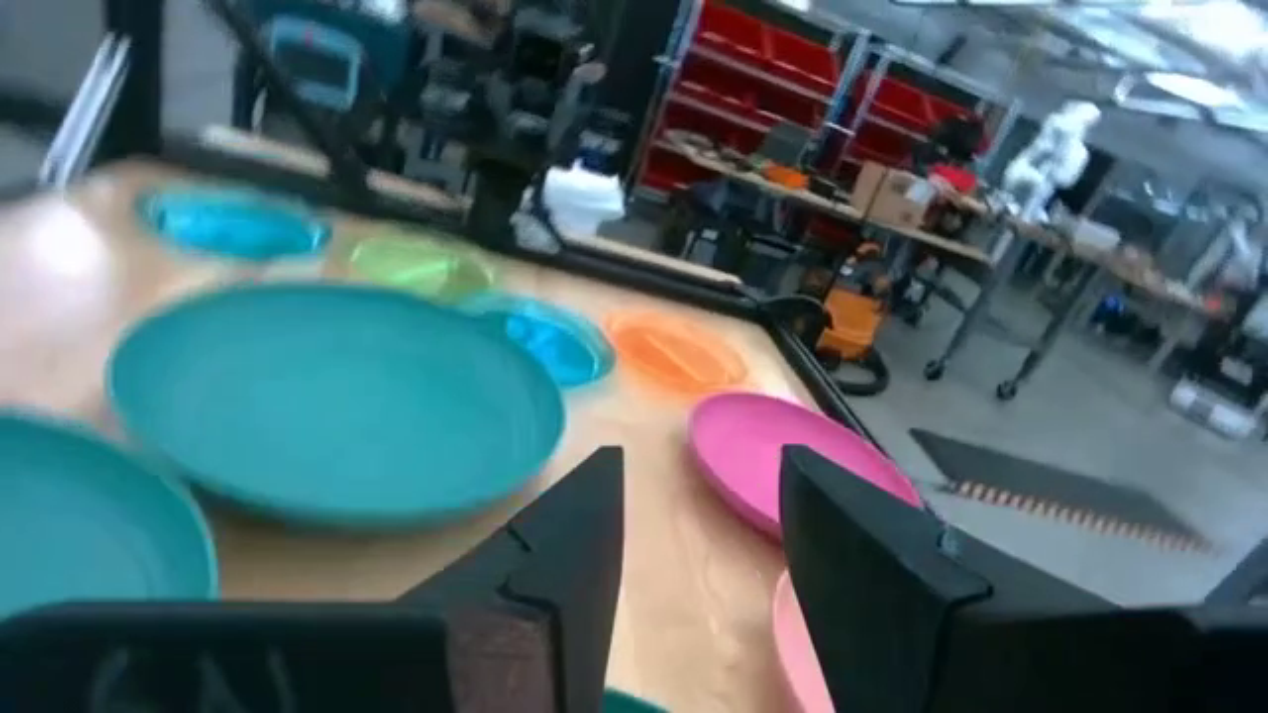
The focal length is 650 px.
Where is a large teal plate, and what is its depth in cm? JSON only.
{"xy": [337, 403], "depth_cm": 40.7}
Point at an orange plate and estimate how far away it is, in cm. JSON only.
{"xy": [670, 349], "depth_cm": 65.5}
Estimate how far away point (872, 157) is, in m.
4.402
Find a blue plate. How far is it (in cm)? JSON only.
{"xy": [240, 224], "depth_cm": 57.6}
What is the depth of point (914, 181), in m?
3.087
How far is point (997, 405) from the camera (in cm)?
357.7
